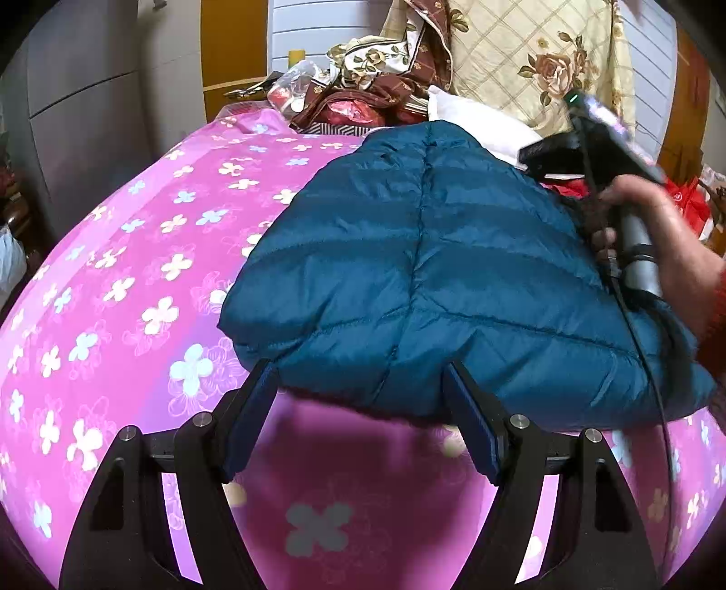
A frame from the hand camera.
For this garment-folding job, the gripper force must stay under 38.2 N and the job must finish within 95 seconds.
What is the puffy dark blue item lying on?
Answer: The puffy dark blue item is lying on a pink sheet with a flower pattern.
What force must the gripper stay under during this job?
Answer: The gripper force must stay under 38.2 N.
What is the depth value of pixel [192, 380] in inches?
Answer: About 6.5 inches from the camera.
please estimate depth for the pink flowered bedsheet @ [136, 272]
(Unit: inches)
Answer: Depth: 9.2 inches.
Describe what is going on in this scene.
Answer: A puffy, quilted dark blue item that looks like a garment lies on a pink flowered sheet, with two black gripper jaws in front of it. On the right, a hand holds a dark device with a cable hanging from it. Behind are a pile of patterned fabrics, a white pillow-like item and a pale cloth printed with roses.
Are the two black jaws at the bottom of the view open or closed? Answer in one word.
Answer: Open
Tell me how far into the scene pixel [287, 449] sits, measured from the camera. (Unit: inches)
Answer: I'd estimate 5.6 inches.
